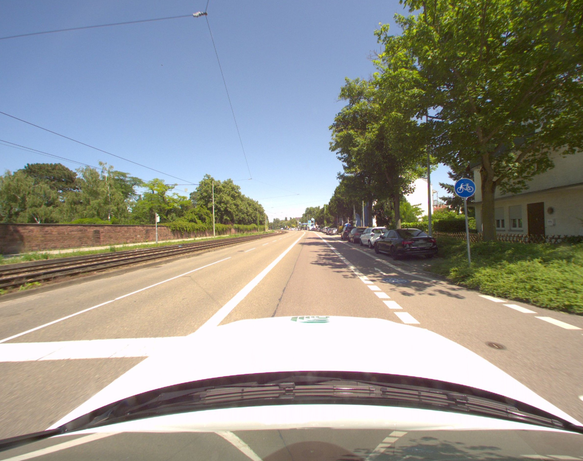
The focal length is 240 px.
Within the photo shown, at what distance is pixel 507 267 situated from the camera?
5.69m

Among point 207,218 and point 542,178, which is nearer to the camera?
point 542,178

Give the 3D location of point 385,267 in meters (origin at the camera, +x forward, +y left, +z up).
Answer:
(9.27, -3.76, -1.45)

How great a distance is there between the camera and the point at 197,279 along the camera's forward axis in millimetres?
7862

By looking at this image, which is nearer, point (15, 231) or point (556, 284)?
point (556, 284)

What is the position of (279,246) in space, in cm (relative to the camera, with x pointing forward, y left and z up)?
(2062, 93, -135)

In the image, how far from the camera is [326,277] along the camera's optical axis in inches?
291

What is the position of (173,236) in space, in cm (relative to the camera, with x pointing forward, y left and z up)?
(3641, 1715, -85)

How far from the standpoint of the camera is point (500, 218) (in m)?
17.5

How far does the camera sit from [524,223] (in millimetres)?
14957

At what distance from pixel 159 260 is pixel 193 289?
354 inches

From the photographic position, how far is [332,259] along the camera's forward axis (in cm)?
1154

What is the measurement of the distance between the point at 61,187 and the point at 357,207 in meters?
62.1

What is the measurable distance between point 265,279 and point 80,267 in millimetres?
10954

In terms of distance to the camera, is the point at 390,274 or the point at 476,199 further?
the point at 476,199

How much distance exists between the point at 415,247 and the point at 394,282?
3762 millimetres

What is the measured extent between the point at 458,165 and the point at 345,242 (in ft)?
58.1

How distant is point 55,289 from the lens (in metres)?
7.59

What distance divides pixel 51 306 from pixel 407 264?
11115mm

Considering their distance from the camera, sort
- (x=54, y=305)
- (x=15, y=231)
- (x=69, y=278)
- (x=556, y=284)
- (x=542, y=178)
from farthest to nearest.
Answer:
(x=15, y=231)
(x=542, y=178)
(x=69, y=278)
(x=54, y=305)
(x=556, y=284)

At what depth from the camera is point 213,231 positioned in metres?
51.8

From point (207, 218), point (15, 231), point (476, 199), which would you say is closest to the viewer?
point (15, 231)

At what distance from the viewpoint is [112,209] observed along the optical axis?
1691 inches
